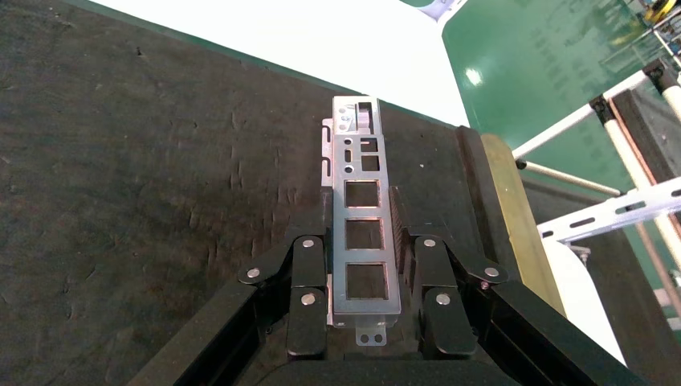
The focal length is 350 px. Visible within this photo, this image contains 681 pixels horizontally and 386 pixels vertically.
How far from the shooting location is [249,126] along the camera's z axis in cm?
21.1

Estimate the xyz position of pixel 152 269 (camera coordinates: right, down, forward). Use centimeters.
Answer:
(-8.3, 3.2, 15.3)

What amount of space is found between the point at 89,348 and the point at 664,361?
154.1 cm

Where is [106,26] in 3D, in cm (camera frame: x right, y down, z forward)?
(-13.0, -9.4, 19.1)

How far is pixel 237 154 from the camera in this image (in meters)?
0.200

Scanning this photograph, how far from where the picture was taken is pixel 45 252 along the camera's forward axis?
13.7 centimetres

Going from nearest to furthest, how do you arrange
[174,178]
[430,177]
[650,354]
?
1. [174,178]
2. [430,177]
3. [650,354]

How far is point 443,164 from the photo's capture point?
0.934 ft

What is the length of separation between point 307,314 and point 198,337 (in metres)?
0.027

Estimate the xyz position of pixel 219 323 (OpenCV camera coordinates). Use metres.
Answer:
(-0.031, 0.032, 0.089)

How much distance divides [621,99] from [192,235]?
3.117 ft

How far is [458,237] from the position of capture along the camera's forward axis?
259mm

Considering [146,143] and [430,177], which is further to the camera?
[430,177]

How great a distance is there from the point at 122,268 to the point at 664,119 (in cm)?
107.0

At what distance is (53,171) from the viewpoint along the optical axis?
0.497 ft

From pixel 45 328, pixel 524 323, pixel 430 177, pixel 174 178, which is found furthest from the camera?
pixel 430 177

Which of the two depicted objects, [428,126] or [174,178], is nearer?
[174,178]

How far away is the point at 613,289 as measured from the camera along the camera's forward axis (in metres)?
1.106

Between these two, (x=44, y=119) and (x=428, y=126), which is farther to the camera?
(x=428, y=126)

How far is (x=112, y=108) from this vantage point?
6.92 inches

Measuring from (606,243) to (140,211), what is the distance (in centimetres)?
146.0

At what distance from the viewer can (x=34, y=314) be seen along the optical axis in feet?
0.419

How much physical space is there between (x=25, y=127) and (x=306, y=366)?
170 millimetres
